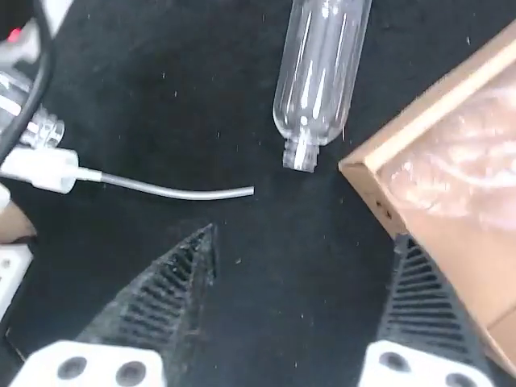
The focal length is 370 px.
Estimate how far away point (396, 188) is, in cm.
22.7
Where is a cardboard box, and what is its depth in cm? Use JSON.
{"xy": [476, 254], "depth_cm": 23.0}
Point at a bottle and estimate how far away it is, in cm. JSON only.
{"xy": [326, 28], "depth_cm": 18.5}
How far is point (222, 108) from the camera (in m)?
0.22
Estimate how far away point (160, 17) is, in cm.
21.7
